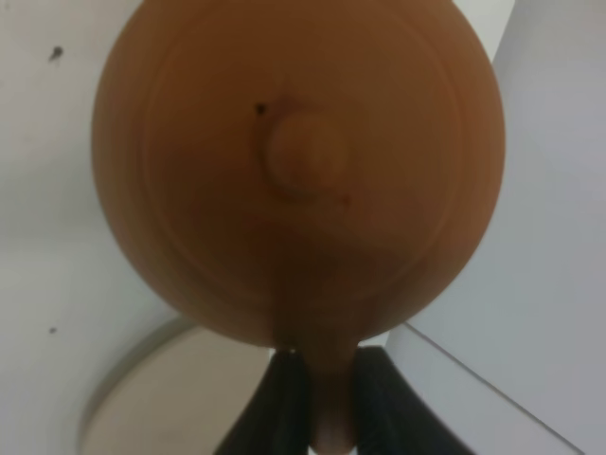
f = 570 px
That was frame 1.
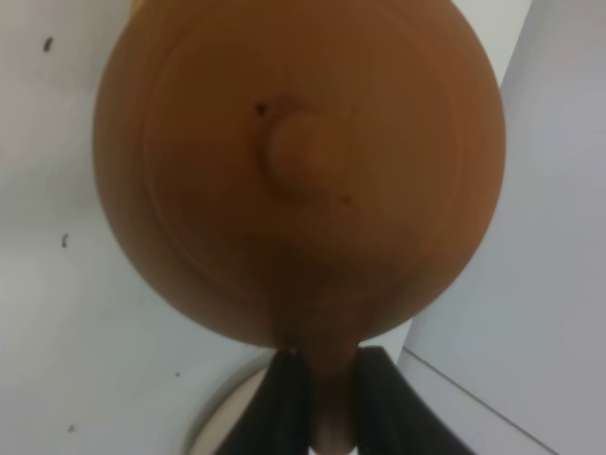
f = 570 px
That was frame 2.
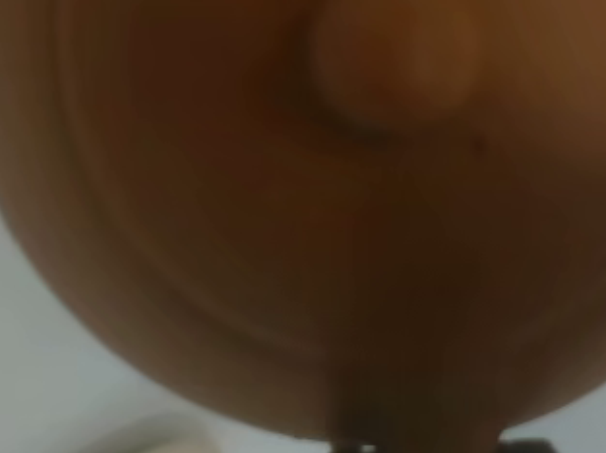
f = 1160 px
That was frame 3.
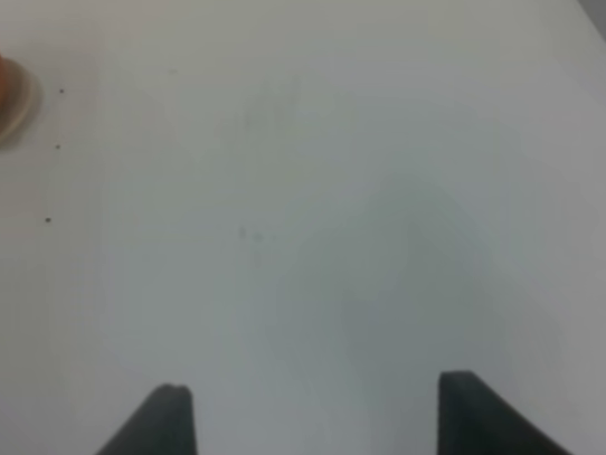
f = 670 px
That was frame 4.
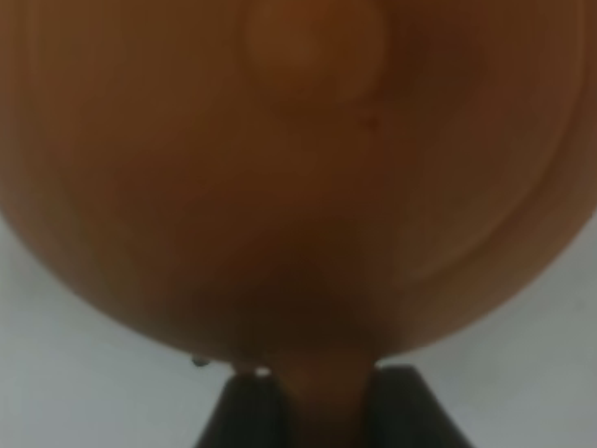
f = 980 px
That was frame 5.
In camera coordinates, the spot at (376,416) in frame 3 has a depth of 4 in.
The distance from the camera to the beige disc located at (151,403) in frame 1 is 11 in.
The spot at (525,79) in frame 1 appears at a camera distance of 16 in.
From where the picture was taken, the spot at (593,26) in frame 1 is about 14 in away.
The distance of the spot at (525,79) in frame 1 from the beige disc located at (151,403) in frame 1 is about 13 in.
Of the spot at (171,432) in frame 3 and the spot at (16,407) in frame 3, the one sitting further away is the spot at (171,432) in frame 3.
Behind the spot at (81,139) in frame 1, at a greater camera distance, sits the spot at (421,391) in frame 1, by 14 in.
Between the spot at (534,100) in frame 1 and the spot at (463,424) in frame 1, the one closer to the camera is the spot at (534,100) in frame 1.
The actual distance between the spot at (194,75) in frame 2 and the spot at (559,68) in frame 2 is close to 16 in.
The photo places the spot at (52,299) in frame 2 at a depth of 9 in.
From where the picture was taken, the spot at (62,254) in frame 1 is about 8 in away.
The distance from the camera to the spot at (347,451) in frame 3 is 4 in.
